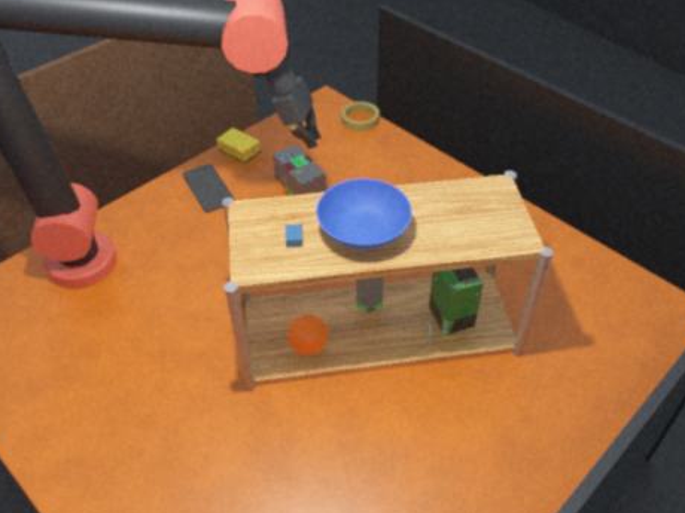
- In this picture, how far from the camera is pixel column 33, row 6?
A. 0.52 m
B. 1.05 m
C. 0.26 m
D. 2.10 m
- B
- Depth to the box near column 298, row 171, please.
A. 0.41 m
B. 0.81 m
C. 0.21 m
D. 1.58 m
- D
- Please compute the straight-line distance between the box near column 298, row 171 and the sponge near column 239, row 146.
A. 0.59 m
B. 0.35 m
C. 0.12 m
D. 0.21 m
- D
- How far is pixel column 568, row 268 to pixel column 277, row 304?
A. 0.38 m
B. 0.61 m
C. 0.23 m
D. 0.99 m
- B
